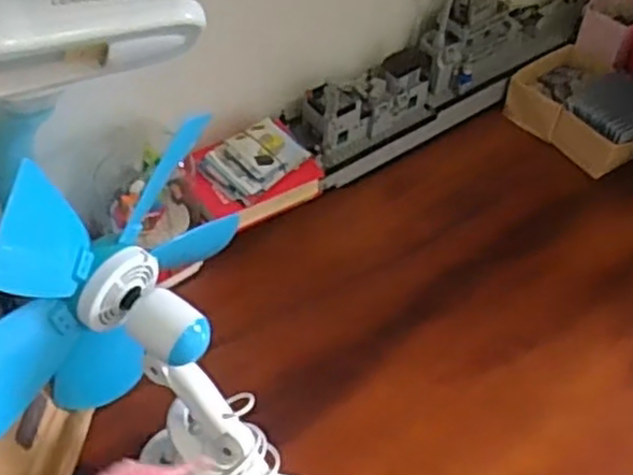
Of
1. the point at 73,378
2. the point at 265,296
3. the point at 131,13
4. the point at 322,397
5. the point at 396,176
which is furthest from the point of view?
the point at 396,176

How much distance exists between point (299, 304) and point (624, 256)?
37.1 cm

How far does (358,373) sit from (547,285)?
0.236 m

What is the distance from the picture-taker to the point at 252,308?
32.37 inches

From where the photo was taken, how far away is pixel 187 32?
0.464 m

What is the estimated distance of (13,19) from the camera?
0.388 metres

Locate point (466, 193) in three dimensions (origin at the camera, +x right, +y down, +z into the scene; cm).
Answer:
(18.4, -5.3, 89.6)

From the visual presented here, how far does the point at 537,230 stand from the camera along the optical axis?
0.853 metres

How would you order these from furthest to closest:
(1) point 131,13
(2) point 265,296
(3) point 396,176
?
(3) point 396,176, (2) point 265,296, (1) point 131,13

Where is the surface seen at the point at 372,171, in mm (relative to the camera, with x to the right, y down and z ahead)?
(70, -83, 915)

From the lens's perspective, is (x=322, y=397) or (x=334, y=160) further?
(x=334, y=160)

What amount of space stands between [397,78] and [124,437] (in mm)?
510

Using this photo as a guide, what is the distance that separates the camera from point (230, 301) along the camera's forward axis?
2.678ft

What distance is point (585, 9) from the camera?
102.5 cm

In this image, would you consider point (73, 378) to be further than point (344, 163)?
No

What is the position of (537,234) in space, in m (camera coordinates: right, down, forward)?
(0.256, -0.003, 0.851)

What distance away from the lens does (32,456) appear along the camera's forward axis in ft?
2.022

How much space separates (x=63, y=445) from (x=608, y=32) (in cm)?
84.9

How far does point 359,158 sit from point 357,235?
0.096m

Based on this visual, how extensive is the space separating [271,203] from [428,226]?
0.677ft

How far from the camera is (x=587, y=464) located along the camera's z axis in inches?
26.08

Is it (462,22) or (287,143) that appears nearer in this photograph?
(287,143)

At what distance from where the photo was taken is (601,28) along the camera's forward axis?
99.6cm
